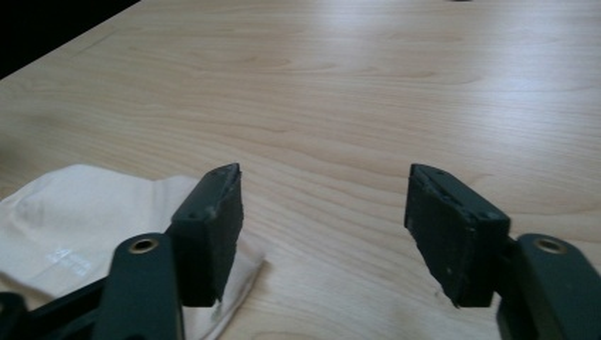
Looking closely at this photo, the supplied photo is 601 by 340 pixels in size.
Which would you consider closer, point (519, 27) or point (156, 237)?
point (156, 237)

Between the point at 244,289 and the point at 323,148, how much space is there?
0.345 feet

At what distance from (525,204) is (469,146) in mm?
46

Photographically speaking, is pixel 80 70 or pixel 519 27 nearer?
pixel 519 27

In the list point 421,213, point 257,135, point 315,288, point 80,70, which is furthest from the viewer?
point 80,70

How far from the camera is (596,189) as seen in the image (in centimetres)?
15.2

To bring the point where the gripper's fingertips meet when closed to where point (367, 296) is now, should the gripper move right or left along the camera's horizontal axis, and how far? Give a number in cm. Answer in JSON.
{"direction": "right", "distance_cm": 2.3}

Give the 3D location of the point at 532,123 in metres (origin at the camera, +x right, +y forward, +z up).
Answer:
(0.143, 0.187, 0.029)

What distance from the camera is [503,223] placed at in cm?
6.8

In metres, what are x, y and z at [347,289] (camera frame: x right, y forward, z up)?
(0.023, 0.145, -0.056)

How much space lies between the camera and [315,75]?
27.5 cm

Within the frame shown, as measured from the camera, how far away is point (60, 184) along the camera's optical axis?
214 millimetres

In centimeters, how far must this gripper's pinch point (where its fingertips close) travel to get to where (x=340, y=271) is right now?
5.8

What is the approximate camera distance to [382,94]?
0.780ft

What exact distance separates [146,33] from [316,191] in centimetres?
41.0

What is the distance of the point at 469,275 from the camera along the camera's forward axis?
72 mm

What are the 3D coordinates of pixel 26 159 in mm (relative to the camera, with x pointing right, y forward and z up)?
(-250, 280, 11)

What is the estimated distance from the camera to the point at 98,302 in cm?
6.4

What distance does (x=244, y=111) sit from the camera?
26.2 cm

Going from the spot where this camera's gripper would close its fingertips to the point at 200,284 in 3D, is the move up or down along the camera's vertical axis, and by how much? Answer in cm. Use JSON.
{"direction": "down", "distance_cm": 1.8}

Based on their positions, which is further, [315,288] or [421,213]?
[315,288]

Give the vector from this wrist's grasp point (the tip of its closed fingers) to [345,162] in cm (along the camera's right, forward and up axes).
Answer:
(2.1, 8.6, 1.4)

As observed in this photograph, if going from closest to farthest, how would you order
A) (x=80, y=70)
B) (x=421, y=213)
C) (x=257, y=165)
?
1. (x=421, y=213)
2. (x=257, y=165)
3. (x=80, y=70)

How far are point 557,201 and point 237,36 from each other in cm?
35.0

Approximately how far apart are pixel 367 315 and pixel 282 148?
0.12m

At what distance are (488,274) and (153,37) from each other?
48.5 centimetres

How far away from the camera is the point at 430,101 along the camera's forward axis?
0.22 metres
